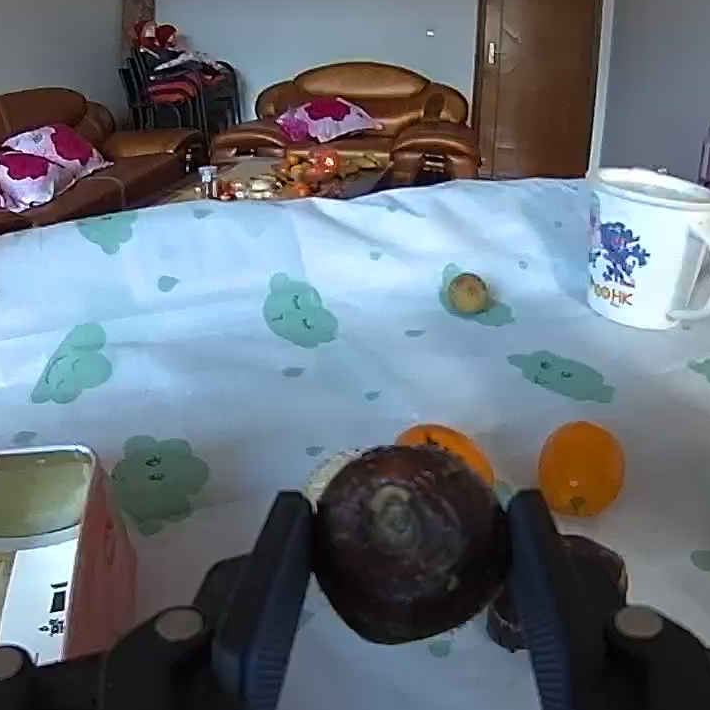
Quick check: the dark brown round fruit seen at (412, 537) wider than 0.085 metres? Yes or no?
No
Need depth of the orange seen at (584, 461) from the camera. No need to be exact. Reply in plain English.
The distance between the lens and the orange seen at (584, 461) is 0.23 metres.
